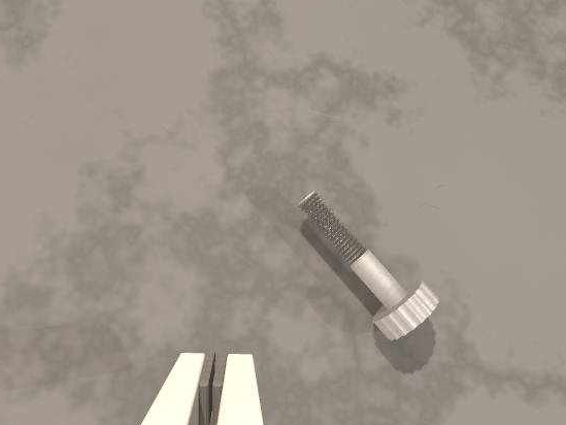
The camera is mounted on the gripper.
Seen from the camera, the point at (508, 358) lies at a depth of 17 cm.
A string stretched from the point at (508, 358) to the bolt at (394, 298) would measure 5 cm.
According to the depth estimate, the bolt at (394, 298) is 15 cm from the camera.
